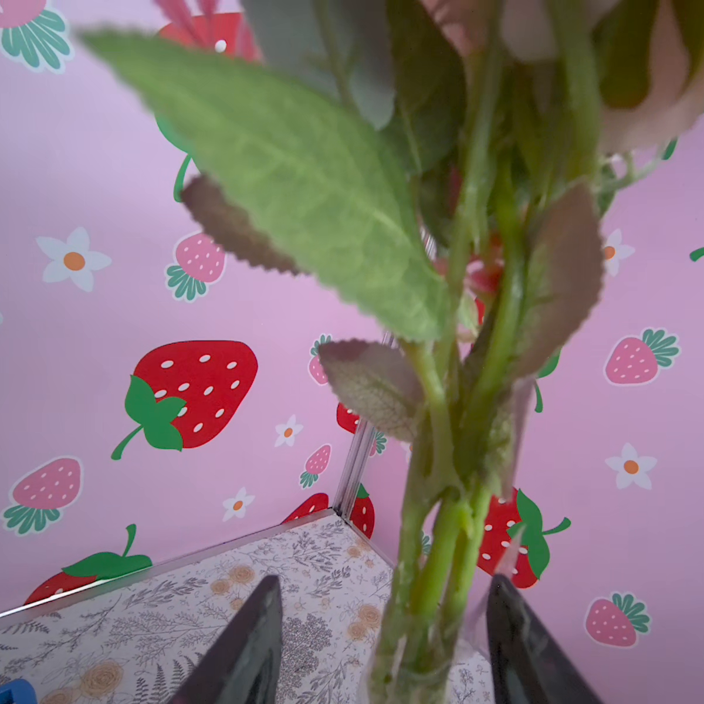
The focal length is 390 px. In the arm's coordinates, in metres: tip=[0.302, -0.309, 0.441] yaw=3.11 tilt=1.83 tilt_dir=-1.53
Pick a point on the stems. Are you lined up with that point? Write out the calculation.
Stems: pixel (440, 549)
Spot straight below the gripper: (390, 588)
Gap right in the picture ≈ 0.006 m
Gap up in the picture ≈ -0.006 m (measured in the arm's xy plane; from this camera angle, the point appears above the landing spot)
Picture right, in the arm's axes = (cos(yaw), sin(yaw)) = (cos(3.11), sin(3.11)) = (-1.000, 0.032)
Picture up, in the arm's axes = (-sin(yaw), cos(yaw)) = (-0.032, -1.000)
Move = gap right · picture right + gap up · picture up = 0.006 · (-1.000, 0.032) + (-0.006) · (-0.032, -1.000) = (-0.006, 0.006) m
Target = tip + move = (0.302, -0.309) + (-0.006, 0.006) = (0.296, -0.303) m
Distance to move = √((-0.006)² + 0.006²) = 0.008 m
Lined up (within 0.02 m)? 0.008 < 0.02, so yes
